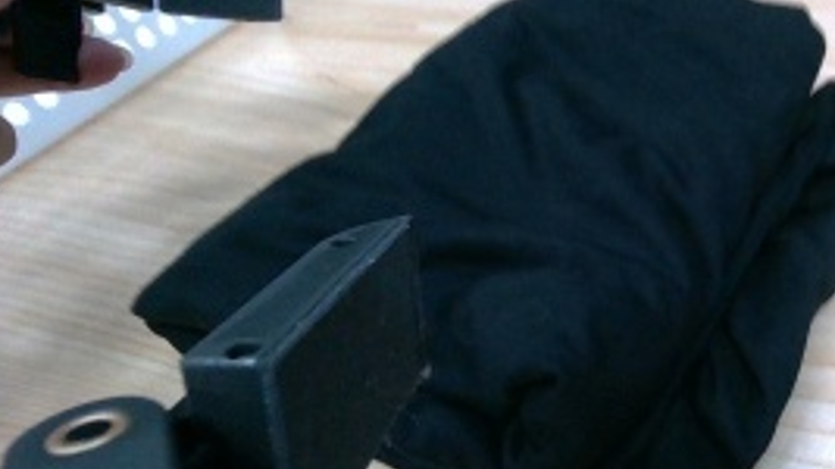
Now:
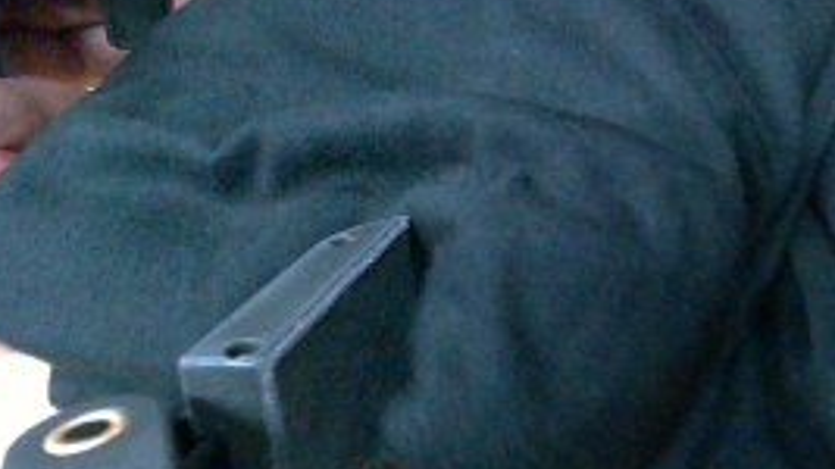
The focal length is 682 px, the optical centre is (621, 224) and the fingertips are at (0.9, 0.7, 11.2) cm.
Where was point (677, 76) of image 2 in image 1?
[666, 239]
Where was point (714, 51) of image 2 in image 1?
[683, 230]
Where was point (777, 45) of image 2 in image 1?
[715, 234]
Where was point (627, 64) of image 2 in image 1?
[641, 229]
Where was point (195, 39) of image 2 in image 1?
[355, 171]
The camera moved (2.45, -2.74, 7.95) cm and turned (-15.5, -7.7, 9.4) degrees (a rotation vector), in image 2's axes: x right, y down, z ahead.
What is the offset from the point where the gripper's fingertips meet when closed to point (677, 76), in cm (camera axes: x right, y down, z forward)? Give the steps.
Same point in image 1: (666, 239)
Lens distortion: small
Corrected for the turn = (666, 239) rotated by (15.5, 7.7, -9.4) degrees = (749, 34)
Parallax in x = 749 - 677 = 72 px
Pixels from centre = 749 - 621 = 128 px
Depth = (focal length × move right - pixels from centre × move ahead) / parallax = (682 × 2.45 - 128 × 7.95) / 72 = (1670.9 - 1017.6) / 72 = 653.3 / 72 = 9.1 cm
Right of the camera = (x - centre x) × depth / focal length = (677 - 621) × 9.1 / 682 = 0.7 cm
Down from the camera = (y - centre y) × depth / focal length = (76 - 224) × 9.1 / 682 = -2.0 cm
Offset = (right, down, depth) - fingertips = (0.7, -2.0, 9.1) - (0.9, 0.7, 11.2) = (-0.2, -2.7, -2.1) cm
Between the fingers? no
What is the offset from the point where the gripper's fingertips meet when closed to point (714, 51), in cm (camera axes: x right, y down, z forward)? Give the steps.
Same point in image 1: (683, 230)
Lens distortion: small
Corrected for the turn = (683, 230) rotated by (15.5, 7.7, -9.4) degrees = (766, 21)
Parallax in x = 766 - 714 = 52 px
Pixels from centre = 766 - 621 = 145 px
Depth = (focal length × move right - pixels from centre × move ahead) / parallax = (682 × 2.45 - 145 × 7.95) / 52 = (1670.9 - 1152.75) / 52 = 518.15 / 52 = 10.0 cm
Right of the camera = (x - centre x) × depth / focal length = (714 - 621) × 10.0 / 682 = 1.4 cm
Down from the camera = (y - centre y) × depth / focal length = (51 - 224) × 10.0 / 682 = -2.5 cm
Offset = (right, down, depth) - fingertips = (1.4, -2.5, 10.0) - (0.9, 0.7, 11.2) = (0.5, -3.2, -1.2) cm
Between the fingers? no
